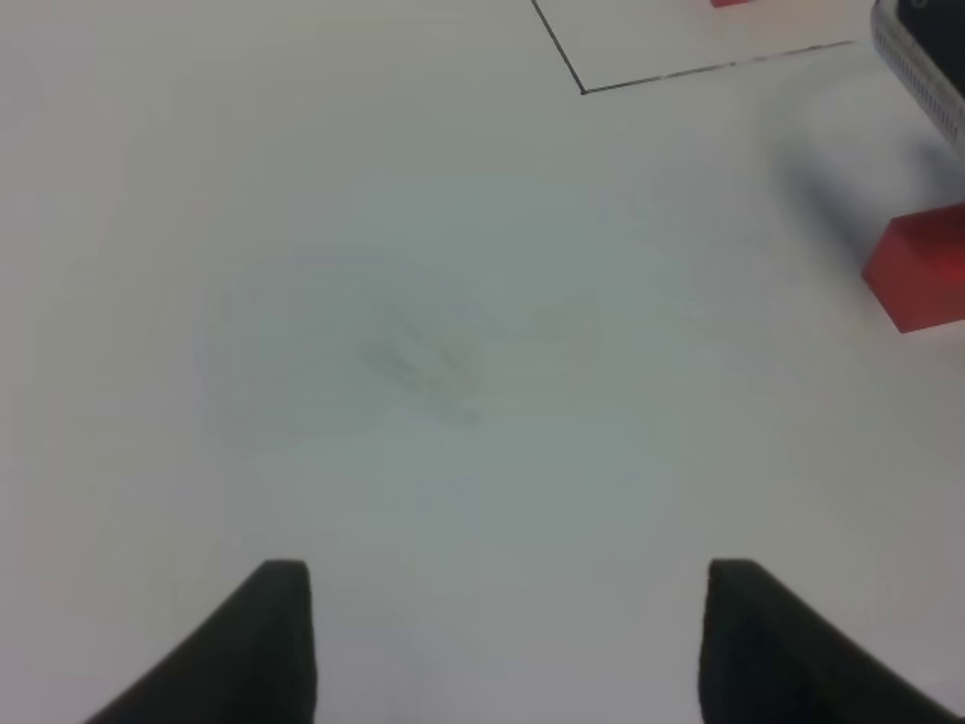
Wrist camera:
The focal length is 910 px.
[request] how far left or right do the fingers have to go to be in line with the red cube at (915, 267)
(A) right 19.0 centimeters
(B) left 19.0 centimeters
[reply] A
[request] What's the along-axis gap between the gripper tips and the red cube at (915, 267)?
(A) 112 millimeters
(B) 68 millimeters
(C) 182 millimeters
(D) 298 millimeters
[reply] D
